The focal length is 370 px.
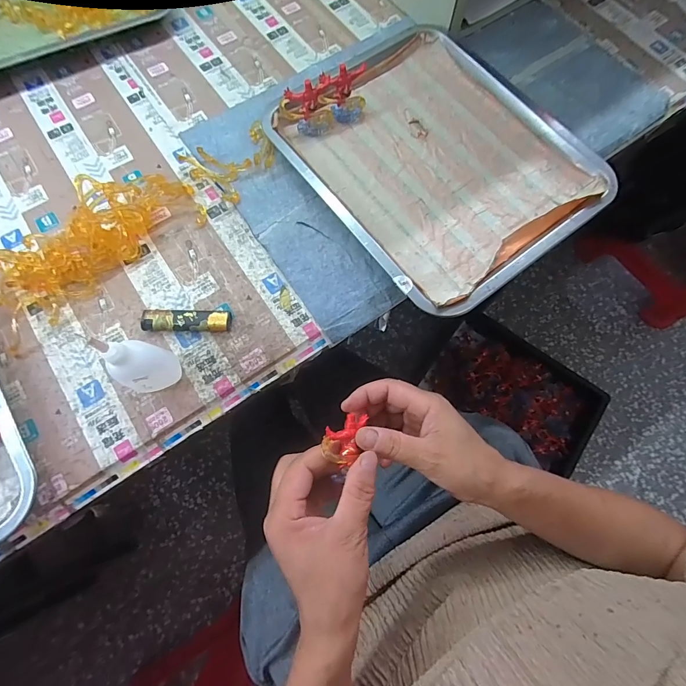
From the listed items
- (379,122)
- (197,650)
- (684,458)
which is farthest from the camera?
(684,458)

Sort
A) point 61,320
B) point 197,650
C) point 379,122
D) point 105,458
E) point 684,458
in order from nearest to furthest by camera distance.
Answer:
point 105,458 → point 61,320 → point 379,122 → point 197,650 → point 684,458

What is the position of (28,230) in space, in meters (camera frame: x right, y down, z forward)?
(-0.318, -0.115, 0.376)

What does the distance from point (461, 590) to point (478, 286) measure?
257 millimetres

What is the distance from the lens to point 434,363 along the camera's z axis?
3.421 feet

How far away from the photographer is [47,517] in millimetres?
301

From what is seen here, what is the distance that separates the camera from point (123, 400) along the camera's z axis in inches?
12.80

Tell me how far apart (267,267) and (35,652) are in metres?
1.074

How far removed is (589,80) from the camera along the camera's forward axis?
440 millimetres

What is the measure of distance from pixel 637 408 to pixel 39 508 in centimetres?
127.4

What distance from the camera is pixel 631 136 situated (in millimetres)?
420

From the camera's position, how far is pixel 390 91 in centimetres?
43.1

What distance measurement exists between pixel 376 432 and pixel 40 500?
0.274 m

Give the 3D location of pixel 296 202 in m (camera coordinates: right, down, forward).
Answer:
(-0.048, -0.148, 0.388)

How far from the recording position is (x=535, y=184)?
1.303ft

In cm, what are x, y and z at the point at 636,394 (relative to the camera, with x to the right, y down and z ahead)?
(82.1, 14.3, 102.8)

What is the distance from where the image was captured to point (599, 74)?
0.445 meters

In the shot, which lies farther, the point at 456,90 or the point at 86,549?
the point at 86,549

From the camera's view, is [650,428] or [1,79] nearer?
[1,79]

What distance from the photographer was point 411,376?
105.0 cm

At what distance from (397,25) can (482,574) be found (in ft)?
2.039

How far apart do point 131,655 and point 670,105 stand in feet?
4.539

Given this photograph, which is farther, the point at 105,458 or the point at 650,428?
the point at 650,428
